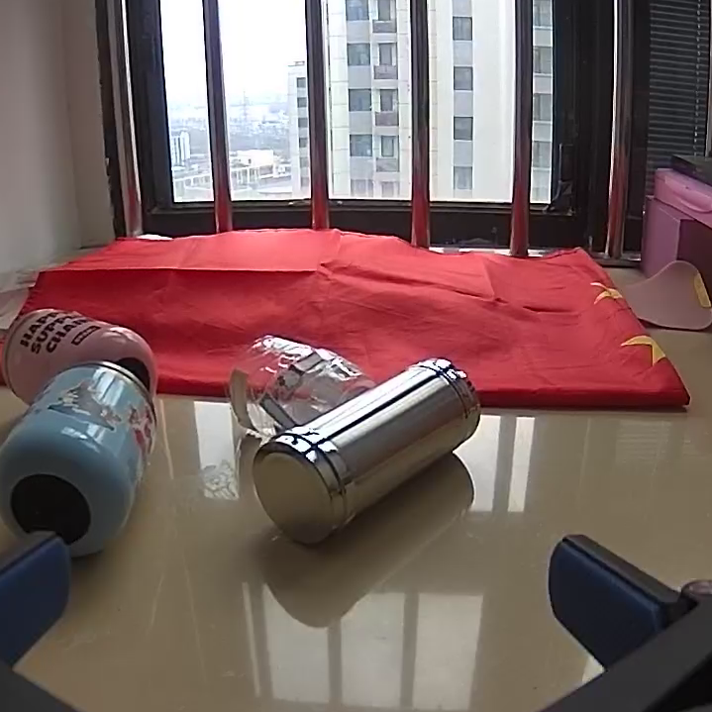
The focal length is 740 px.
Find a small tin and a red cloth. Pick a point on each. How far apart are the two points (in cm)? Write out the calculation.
Small tin: pixel (69, 466), depth ≈ 35.9 cm
Red cloth: pixel (543, 333), depth ≈ 66.7 cm
Offset across the image ≈ 34.9 cm
Depth offset = 66.7 - 35.9 = 30.8 cm
Straight-line distance = √(offset across the image² + depth offset²) = √(34.9² + 30.8²) = 46.5 cm
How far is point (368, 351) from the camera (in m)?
0.64
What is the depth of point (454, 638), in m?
0.33
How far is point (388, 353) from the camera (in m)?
0.64
